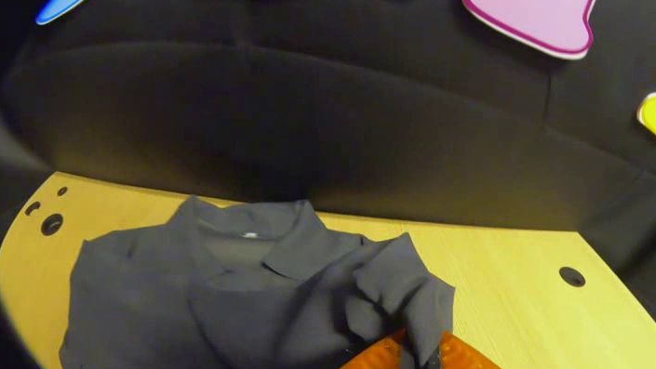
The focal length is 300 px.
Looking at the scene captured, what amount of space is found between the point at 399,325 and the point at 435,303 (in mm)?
23

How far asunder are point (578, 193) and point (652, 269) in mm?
361

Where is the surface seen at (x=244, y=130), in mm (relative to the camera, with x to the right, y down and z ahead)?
(-94, -65, 314)

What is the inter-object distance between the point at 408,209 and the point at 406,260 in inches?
9.53

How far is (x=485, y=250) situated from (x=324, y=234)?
23.1cm

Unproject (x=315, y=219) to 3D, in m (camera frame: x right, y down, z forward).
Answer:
(-0.017, 0.052, 0.389)

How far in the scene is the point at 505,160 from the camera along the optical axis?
30.8 cm

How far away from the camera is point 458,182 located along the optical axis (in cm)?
34.7

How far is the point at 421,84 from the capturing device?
25.5 cm

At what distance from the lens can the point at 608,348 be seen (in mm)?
187

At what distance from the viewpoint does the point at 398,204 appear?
39.1 centimetres

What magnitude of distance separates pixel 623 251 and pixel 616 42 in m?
0.579

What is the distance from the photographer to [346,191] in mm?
377

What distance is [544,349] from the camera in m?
0.211

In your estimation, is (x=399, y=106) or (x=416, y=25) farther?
(x=399, y=106)

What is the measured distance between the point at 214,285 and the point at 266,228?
112mm

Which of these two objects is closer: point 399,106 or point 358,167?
point 399,106

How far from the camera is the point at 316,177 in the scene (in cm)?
36.2

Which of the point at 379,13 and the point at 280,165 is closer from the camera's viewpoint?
the point at 379,13

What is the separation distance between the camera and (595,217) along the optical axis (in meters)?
0.367

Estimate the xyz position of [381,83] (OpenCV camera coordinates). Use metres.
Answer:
(0.044, -0.107, 0.260)
